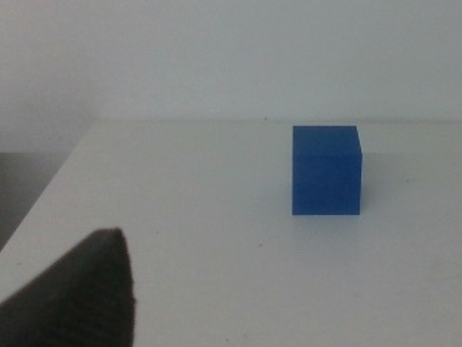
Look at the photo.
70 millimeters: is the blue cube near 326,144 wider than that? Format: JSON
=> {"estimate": false}
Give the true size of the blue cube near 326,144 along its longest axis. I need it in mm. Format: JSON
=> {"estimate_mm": 68}
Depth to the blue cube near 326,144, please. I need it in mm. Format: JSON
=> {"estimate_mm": 491}
